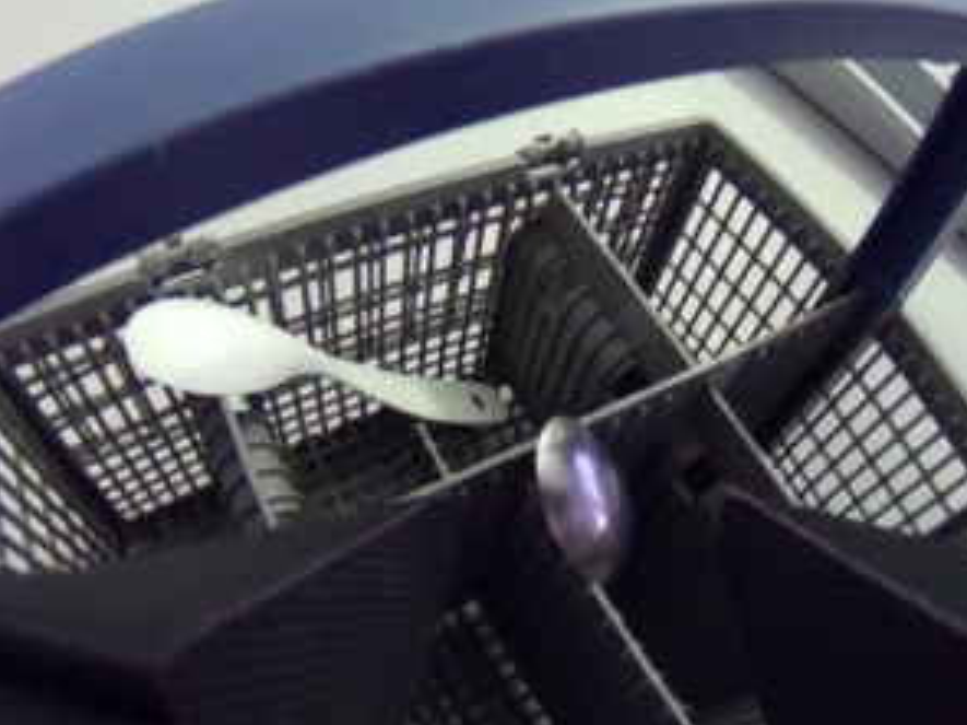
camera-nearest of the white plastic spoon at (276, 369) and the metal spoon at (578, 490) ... The metal spoon.
